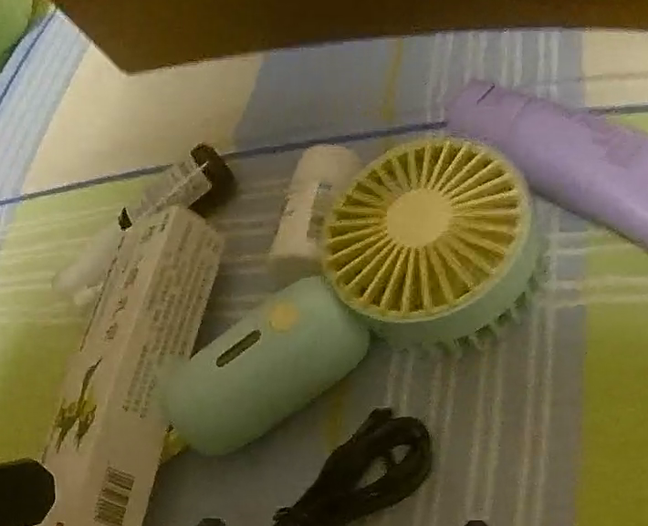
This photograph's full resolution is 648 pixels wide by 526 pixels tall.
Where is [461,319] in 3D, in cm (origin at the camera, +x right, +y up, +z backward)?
(3.7, -1.5, -18.1)

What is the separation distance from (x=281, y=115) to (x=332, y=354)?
5.20 inches

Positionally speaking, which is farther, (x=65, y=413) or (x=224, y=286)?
(x=224, y=286)

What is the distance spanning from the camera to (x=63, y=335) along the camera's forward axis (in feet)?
0.94

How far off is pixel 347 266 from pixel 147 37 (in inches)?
7.72

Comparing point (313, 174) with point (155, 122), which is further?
point (155, 122)

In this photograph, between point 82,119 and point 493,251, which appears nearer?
point 493,251

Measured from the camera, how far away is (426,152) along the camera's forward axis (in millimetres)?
207

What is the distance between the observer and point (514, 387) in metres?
0.19

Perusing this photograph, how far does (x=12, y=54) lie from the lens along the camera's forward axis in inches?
17.83

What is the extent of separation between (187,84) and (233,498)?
21.1 cm

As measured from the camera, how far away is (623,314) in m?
0.19

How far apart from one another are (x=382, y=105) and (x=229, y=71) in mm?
92

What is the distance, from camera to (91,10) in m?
0.31

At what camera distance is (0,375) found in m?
0.29

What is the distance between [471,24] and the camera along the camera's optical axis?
26.4 centimetres

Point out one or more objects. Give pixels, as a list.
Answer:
- coiled black cable (344, 479)

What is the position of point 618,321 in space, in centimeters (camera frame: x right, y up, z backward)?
(8.7, -1.5, -18.8)
